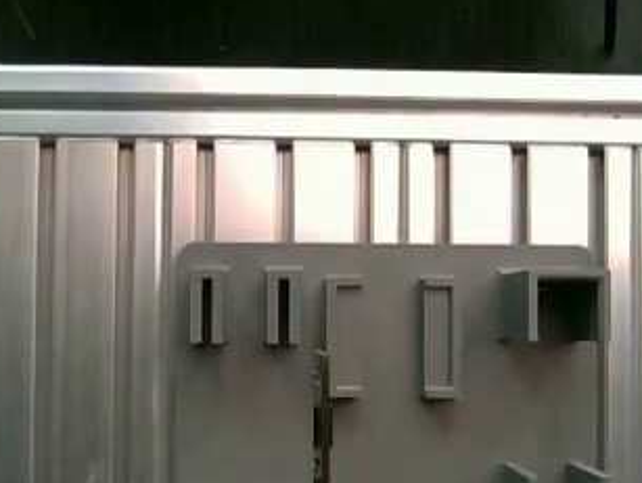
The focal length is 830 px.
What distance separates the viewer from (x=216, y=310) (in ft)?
1.259

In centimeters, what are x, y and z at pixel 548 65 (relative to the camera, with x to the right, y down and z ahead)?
(33.9, -26.1, 128.4)

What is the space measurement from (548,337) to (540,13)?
98.2 centimetres

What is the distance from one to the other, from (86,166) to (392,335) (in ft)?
0.572

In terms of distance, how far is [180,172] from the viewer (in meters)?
0.417

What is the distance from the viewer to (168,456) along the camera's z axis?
40.0cm

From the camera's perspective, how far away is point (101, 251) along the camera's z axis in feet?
1.343

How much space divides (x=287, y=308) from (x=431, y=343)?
72mm

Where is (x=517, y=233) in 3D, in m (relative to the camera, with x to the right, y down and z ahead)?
(0.099, -0.004, 0.427)

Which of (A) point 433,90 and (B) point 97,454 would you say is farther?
(A) point 433,90

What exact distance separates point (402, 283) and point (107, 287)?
0.479ft

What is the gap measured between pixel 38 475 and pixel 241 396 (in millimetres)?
108

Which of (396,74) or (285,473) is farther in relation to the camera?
(396,74)

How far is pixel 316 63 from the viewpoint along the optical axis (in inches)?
49.43

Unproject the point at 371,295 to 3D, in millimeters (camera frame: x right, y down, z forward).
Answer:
(24, 27, 410)

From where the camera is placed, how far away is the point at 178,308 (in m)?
0.406

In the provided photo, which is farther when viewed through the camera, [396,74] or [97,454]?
[396,74]

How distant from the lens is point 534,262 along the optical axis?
1.374ft

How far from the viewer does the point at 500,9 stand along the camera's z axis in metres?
1.287

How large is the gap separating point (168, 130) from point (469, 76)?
0.155 metres

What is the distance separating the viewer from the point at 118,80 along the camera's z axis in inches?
16.45
